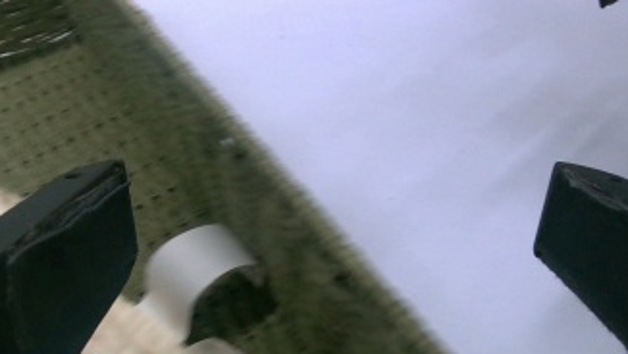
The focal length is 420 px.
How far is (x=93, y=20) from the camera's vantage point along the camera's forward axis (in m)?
0.24

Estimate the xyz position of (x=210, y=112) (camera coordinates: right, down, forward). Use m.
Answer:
(-0.034, -0.021, 0.139)

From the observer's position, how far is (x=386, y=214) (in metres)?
0.26

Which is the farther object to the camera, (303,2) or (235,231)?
(303,2)

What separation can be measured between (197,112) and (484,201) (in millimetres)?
190

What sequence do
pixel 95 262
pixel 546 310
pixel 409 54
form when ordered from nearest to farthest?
1. pixel 95 262
2. pixel 546 310
3. pixel 409 54

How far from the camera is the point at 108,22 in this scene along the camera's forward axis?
20.9cm

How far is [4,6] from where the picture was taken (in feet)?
0.97

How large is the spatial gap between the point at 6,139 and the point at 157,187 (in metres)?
0.11

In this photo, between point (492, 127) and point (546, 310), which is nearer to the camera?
point (546, 310)

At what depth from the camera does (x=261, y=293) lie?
0.22 meters

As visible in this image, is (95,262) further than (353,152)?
No

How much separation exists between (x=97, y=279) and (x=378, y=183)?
210 mm

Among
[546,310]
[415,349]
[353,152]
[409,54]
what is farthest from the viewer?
[409,54]

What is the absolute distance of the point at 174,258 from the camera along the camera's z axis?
17.8 centimetres

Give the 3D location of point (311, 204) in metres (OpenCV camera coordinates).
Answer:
(-0.001, 0.008, 0.117)

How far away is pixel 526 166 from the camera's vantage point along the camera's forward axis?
28.1 centimetres

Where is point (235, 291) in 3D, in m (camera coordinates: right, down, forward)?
(-0.041, 0.060, 0.217)

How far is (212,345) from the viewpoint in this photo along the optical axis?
0.639 feet

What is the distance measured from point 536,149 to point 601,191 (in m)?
0.24

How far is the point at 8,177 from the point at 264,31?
21.7cm

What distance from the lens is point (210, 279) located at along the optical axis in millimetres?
169

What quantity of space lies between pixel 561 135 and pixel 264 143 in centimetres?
20.9
